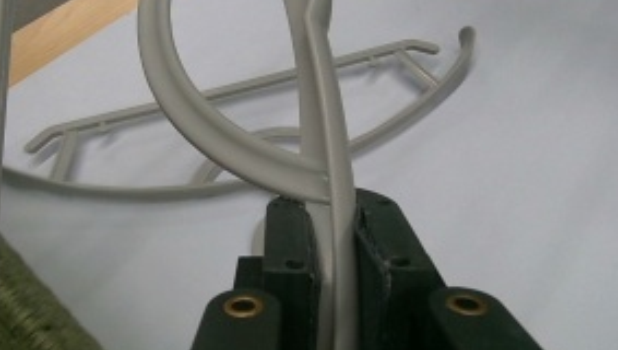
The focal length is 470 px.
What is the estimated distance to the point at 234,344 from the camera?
6.1 centimetres

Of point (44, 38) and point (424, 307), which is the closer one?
point (424, 307)

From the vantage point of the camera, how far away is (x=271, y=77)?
0.404m

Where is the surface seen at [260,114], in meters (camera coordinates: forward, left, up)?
(0.389, 0.040, 0.049)

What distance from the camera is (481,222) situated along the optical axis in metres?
0.336

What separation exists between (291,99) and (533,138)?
195mm

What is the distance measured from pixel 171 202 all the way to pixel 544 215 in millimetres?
264

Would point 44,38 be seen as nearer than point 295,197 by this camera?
No

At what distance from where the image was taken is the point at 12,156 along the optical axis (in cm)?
35.3

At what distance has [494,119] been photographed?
0.394 metres

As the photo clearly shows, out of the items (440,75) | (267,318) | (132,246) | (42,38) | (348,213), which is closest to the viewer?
(267,318)

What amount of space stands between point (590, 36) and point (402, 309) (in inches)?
18.89

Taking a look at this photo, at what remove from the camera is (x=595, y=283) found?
31.2 centimetres

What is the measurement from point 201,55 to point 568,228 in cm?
32.5

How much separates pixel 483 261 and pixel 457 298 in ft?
0.866

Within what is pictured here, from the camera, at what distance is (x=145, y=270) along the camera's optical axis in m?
0.302

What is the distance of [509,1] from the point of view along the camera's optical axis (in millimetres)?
490

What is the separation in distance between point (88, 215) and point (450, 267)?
25.2 cm

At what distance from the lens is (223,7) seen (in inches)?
18.52

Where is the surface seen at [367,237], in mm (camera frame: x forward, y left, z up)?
(89, -11, -12)

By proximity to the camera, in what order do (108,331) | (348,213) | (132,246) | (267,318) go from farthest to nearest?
(132,246) > (108,331) > (348,213) > (267,318)

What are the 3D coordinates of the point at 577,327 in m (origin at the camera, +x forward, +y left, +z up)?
(0.293, -0.164, -0.093)

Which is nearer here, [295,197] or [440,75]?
[295,197]
